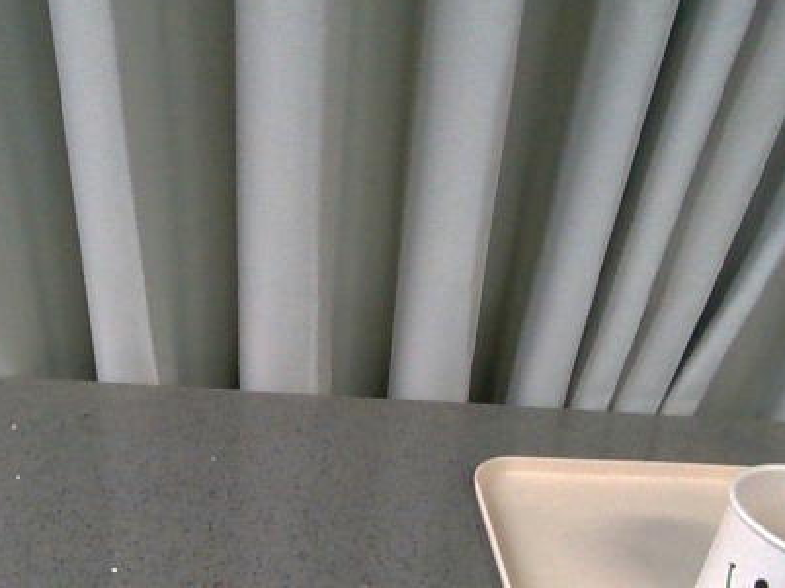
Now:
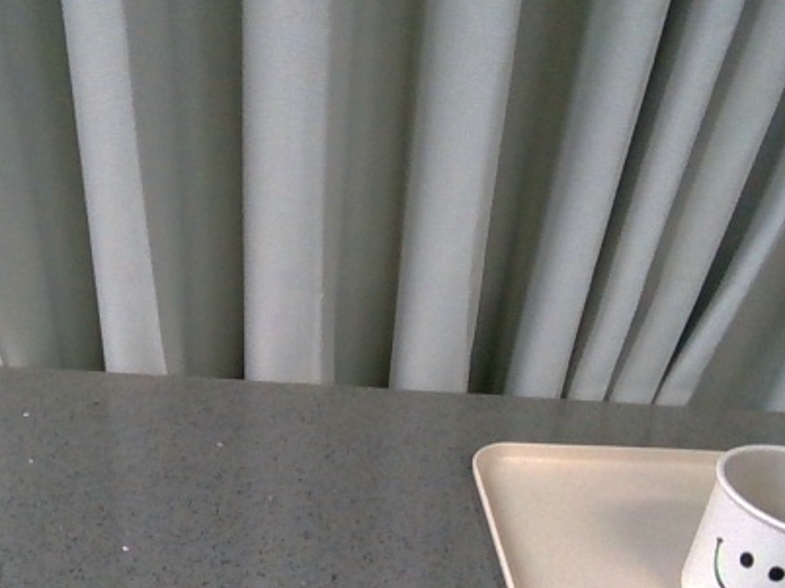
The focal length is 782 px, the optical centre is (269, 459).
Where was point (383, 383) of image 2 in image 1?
[382, 393]
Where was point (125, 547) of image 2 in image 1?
[115, 569]
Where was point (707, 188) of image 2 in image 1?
[716, 194]
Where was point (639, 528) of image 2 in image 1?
[646, 547]
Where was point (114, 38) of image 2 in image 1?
[102, 39]
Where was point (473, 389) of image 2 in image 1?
[474, 399]
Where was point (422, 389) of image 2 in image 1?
[422, 399]
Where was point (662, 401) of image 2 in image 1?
[668, 411]
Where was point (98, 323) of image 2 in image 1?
[89, 331]
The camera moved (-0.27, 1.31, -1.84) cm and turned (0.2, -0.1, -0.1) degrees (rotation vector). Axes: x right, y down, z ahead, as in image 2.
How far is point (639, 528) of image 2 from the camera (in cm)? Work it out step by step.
Match in image 1: (646, 547)
Lens distortion: small
With the camera's turn undone = (646, 547) rotated by (-0.2, 0.1, 0.1) degrees = (648, 551)
Shift in y = 551 - 528 = 23 px
Pixels from centre = 551 - 459 = 92 px
Depth = (focal length * move down - pixels from centre * move ahead) / shift = (782 * 1.31 - 92 * (-1.84)) / 23 = (1024.42 - (-169.28)) / 23 = 1193.7 / 23 = 51.9 cm
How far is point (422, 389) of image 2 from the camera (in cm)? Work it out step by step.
Match in image 1: (422, 399)
Lens distortion: small
With the camera's turn undone = (422, 399) rotated by (-0.2, 0.1, 0.1) degrees = (423, 402)
Shift in y = 402 - 389 = 13 px
Pixels from centre = 402 - 459 = -57 px
Depth = (focal length * move down - pixels from centre * move ahead) / shift = (782 * 1.31 - (-57) * (-1.84)) / 13 = (1024.42 - 104.88) / 13 = 919.54 / 13 = 70.7 cm
